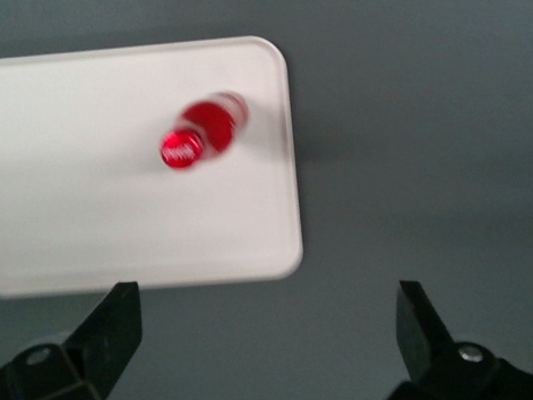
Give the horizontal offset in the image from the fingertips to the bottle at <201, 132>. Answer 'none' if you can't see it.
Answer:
5.6cm left.
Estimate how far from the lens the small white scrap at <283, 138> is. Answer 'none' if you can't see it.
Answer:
none
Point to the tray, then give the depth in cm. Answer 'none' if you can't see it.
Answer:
<60, 185>, 48.1cm
